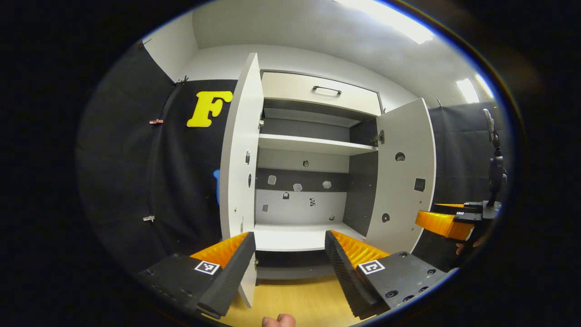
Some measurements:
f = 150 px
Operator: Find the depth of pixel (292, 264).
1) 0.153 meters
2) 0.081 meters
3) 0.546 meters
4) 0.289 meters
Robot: 3)
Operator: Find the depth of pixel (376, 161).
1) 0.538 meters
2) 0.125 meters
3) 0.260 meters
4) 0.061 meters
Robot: 1)
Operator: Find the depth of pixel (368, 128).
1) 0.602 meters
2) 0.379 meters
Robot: 1)
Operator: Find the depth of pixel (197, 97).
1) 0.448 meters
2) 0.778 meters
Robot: 2)
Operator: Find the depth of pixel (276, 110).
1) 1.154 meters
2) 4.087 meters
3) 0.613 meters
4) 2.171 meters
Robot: 3)
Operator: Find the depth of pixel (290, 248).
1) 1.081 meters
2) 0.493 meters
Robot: 2)
